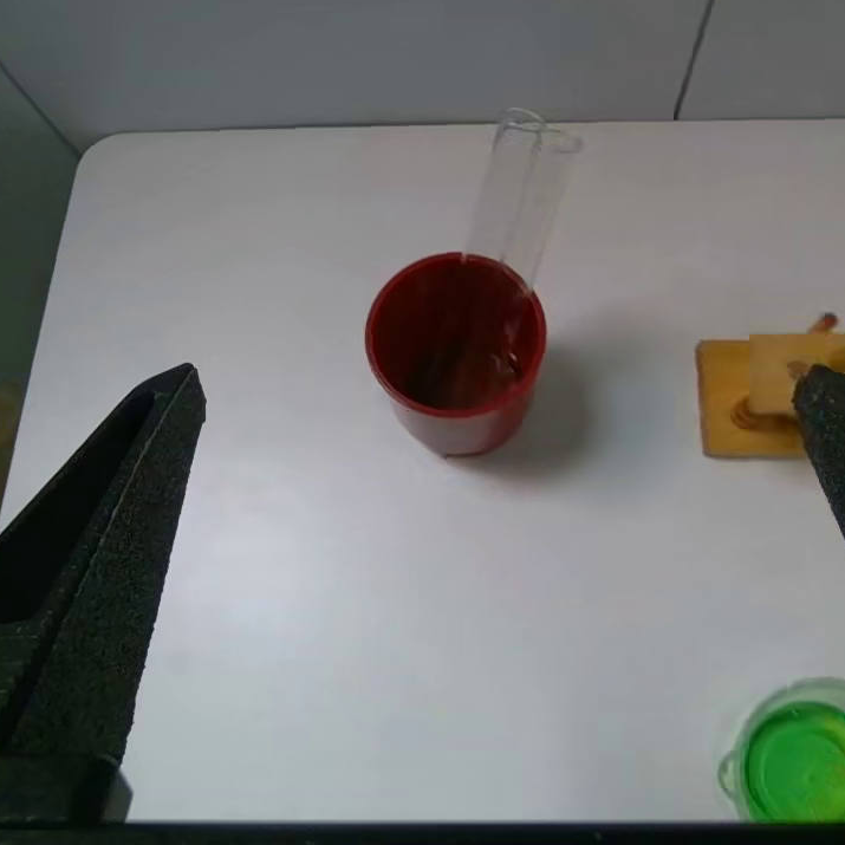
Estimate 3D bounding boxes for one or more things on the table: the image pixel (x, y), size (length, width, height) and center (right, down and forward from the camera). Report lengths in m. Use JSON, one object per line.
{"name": "red cup", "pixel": [456, 342], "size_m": [0.086, 0.082, 0.096], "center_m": [0.019, -0.025, 0.385]}

